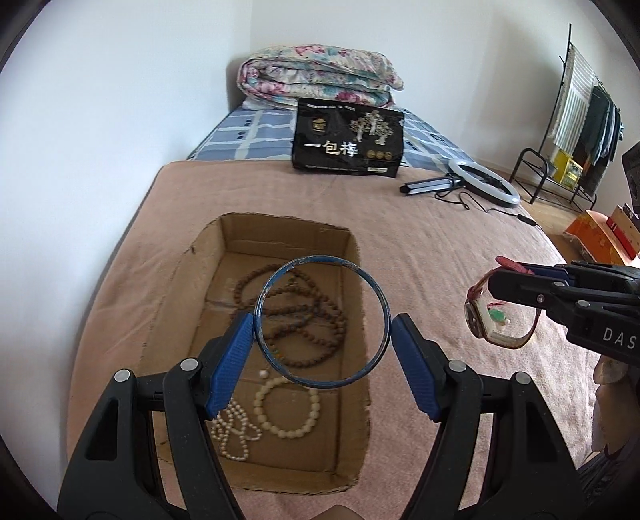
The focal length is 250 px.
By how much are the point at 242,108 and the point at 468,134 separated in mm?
1684

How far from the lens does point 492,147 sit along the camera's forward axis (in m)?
1.624

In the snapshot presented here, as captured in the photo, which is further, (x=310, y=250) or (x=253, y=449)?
(x=310, y=250)

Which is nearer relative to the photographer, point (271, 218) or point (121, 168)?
point (271, 218)

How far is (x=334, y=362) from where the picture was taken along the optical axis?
0.739 ft

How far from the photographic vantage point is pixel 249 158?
1.824ft

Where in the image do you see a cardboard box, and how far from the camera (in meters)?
[279, 232], 0.290 meters

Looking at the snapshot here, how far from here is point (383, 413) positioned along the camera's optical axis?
194 mm

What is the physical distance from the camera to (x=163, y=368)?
0.546 feet

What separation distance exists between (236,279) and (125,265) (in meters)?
0.182

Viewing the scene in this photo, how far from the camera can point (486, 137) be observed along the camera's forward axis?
1559 mm

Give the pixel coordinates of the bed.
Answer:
(459, 248)

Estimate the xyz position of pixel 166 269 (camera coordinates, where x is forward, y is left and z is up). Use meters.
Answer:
(0.282, 0.206, -0.024)

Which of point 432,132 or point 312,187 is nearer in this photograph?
point 312,187

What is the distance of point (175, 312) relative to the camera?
199 mm

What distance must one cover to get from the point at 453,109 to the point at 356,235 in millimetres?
1742

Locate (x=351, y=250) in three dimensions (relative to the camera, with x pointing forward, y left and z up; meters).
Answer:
(0.269, -0.033, 0.002)

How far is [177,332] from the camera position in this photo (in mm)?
198

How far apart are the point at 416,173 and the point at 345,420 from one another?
1.822 feet
